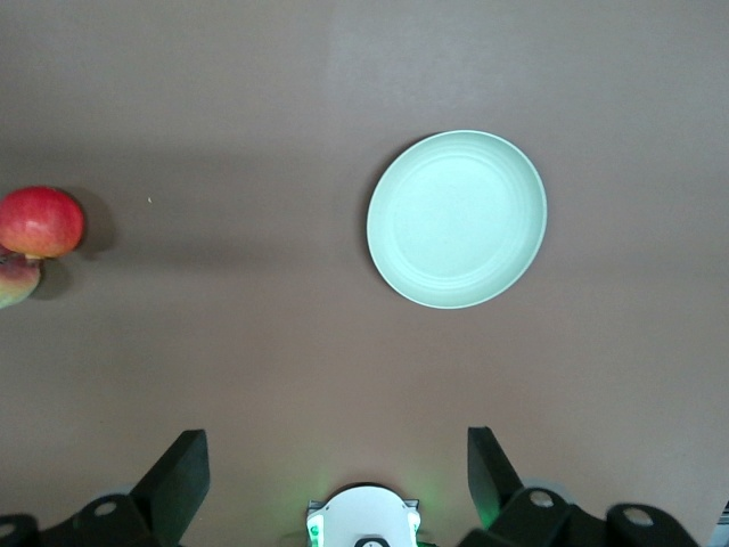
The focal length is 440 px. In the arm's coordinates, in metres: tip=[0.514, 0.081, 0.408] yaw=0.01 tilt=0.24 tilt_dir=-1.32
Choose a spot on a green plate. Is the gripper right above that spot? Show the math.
Green plate: pixel (457, 215)
Where the gripper would land: (334, 208)
Offset right in the image: about 0.155 m
Offset up in the image: about -0.013 m
Image right, in the arm's axes = (cos(yaw), sin(yaw)) = (cos(0.01), sin(0.01)) = (1.000, 0.010)
Image up, in the arm's axes = (-sin(yaw), cos(yaw)) = (-0.010, 1.000)
Move = offset right * image right + offset up * image up = 0.155 * (1.000, 0.010) + (-0.013) * (-0.010, 1.000) = (0.155, -0.011) m
Goal = tip + move = (0.514, 0.081) + (0.155, -0.011) = (0.669, 0.070) m
Distance to move = sqrt(0.155^2 + (-0.011)^2) = 0.155 m
Lined up (within 0.02 m)? 0.155 >= 0.02, so no
